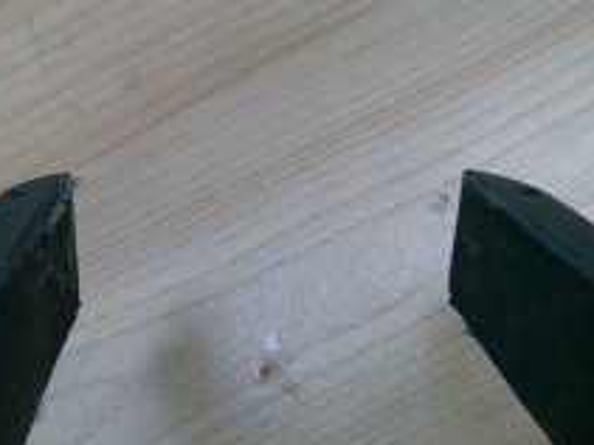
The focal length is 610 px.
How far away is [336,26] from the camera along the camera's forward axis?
157 millimetres

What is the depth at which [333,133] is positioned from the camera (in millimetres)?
146

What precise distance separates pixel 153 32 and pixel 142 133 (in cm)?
3.2

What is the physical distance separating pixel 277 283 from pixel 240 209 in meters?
0.019

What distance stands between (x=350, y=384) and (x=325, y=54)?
3.12 inches

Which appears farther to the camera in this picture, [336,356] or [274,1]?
[274,1]

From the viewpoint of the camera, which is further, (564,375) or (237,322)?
(237,322)

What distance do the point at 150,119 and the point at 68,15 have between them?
0.151 ft

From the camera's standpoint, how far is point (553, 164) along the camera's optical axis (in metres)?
0.140

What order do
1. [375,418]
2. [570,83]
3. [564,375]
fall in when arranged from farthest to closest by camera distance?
1. [570,83]
2. [375,418]
3. [564,375]

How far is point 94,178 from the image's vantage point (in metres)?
0.146

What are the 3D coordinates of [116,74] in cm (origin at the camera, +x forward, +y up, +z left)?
(15.6, 4.0, 4.8)

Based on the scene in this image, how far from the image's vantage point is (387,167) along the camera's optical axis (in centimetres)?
14.2

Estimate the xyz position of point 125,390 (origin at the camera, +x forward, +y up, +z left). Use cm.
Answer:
(12.8, -3.5, 3.7)

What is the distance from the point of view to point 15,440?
0.241ft

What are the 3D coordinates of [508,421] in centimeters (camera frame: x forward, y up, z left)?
(12.3, -3.6, -3.8)

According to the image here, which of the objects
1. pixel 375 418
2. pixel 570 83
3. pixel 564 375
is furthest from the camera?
pixel 570 83

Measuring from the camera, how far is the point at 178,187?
144 millimetres

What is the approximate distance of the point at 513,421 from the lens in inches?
4.83

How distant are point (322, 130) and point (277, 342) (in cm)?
5.0

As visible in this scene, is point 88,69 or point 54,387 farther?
point 88,69

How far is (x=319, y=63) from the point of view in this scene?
0.153 metres

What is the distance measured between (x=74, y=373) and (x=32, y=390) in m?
0.053
